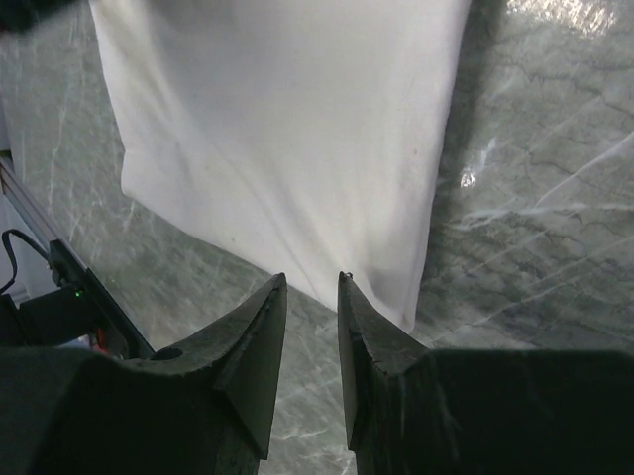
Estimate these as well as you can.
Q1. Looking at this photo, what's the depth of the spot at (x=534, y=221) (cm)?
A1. 13.6 cm

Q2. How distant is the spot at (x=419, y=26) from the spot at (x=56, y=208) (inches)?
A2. 19.7 in

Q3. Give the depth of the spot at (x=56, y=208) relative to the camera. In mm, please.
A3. 475 mm

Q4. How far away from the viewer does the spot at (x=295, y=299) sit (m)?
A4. 0.231 m

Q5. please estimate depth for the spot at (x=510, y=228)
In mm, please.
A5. 141 mm

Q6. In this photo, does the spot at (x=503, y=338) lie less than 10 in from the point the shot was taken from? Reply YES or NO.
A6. YES

